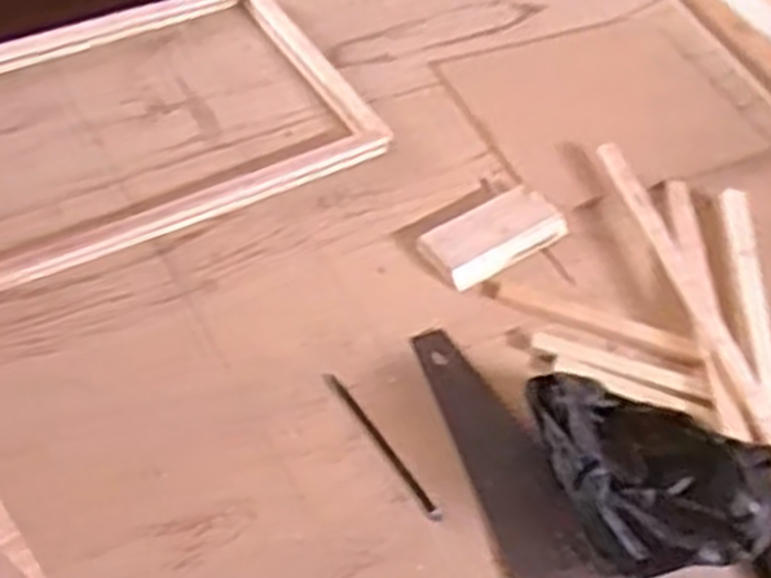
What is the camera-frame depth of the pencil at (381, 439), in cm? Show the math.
Edge pixels: (328, 374), (438, 519)
Real size across the line of sight ≈ 16.8 cm
Size in the image = √((438 - 328)² + (519 - 374)²) = 182 px
Focal length ≈ 1030 px
Distance = focal length · real size / size in the image = 1030 · 16.8 / 182 = 95.1 cm
